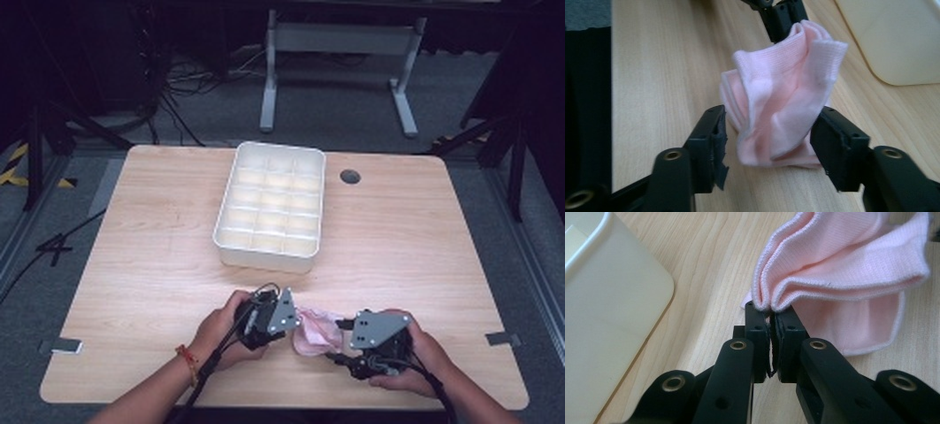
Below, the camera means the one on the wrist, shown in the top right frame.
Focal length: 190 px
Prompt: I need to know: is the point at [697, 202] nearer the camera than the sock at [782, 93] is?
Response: no

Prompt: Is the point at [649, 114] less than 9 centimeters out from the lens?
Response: no

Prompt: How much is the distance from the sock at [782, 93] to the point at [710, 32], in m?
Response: I get 0.126 meters.

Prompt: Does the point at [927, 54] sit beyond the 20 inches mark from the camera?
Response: no

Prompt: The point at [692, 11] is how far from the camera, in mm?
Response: I'd say 197 millimeters.

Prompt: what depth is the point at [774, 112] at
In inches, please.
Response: The point at [774, 112] sits about 3.9 inches away.

